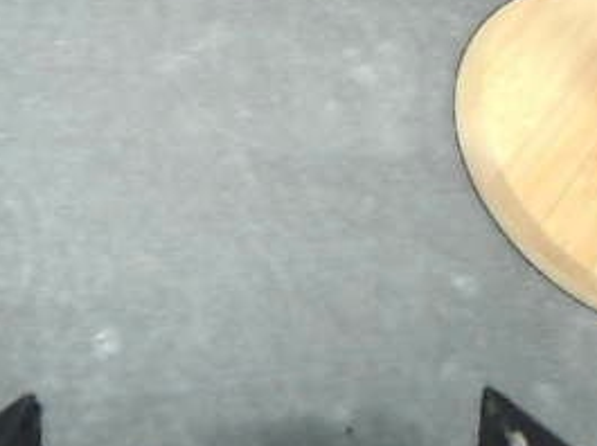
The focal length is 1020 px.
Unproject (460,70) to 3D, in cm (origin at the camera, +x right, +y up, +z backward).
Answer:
(6.2, 5.9, -39.4)

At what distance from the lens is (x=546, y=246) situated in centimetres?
36.3

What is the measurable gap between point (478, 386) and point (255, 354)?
76 millimetres

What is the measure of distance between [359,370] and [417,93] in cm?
11.5

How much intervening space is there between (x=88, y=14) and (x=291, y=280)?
4.76 inches

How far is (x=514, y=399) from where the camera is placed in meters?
0.34

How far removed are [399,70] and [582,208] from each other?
85 mm

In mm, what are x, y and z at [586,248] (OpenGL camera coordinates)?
(100, -9, -362)

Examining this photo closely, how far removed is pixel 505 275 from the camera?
36.3cm

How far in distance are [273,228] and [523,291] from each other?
0.09m

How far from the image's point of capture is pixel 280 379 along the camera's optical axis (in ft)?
1.06

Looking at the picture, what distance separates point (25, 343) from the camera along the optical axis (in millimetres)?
305

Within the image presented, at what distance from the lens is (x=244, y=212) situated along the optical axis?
0.34m

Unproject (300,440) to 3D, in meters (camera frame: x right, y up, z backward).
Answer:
(0.001, -0.066, -0.316)

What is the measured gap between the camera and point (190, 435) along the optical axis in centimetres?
30.7

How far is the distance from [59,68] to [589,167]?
19.3cm

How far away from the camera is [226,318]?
32.7 cm

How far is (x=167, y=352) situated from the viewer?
0.32 meters
